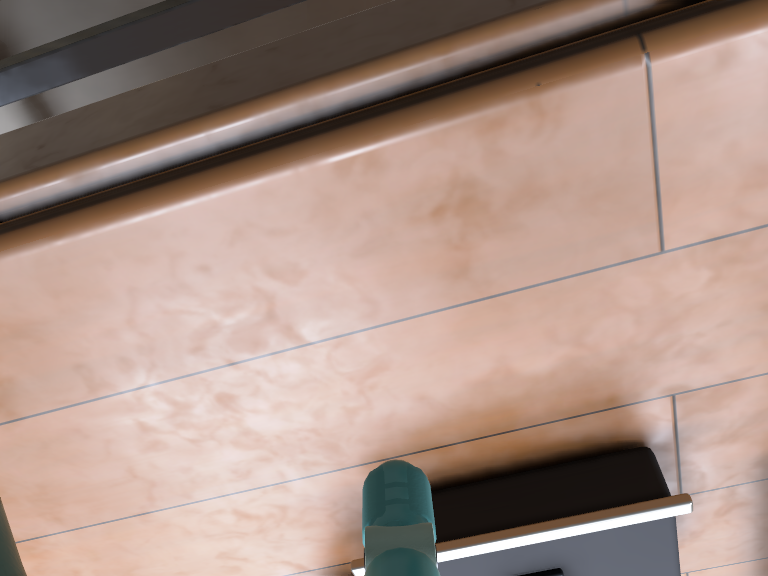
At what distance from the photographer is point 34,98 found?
1.241 metres

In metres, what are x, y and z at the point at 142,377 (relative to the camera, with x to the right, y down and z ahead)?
(-0.169, 0.063, 0.488)

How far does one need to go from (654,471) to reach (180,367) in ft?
1.188

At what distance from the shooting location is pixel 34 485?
0.563 meters

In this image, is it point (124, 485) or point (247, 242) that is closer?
point (247, 242)

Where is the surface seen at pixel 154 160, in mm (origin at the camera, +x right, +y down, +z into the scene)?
(-136, -76, 414)

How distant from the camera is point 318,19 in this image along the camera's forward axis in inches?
46.09

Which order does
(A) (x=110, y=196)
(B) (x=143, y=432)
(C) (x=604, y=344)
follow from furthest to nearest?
(B) (x=143, y=432) → (C) (x=604, y=344) → (A) (x=110, y=196)

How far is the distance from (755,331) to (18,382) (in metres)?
0.512

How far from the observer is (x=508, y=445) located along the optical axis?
55.2 centimetres

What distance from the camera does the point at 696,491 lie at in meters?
0.603

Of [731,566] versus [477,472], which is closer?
[477,472]

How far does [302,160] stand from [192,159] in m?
0.075

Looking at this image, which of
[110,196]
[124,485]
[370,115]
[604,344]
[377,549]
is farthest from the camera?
[124,485]

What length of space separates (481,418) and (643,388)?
121 millimetres

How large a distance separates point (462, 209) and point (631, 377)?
200 millimetres

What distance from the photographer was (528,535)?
518 millimetres

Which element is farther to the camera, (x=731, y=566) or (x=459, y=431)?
(x=731, y=566)

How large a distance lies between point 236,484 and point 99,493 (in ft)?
0.371

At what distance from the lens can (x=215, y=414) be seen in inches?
20.31

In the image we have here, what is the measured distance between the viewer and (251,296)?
444 mm

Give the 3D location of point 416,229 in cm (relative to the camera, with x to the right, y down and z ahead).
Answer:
(1.9, -3.5, 41.6)

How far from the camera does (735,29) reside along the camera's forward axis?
0.347 m
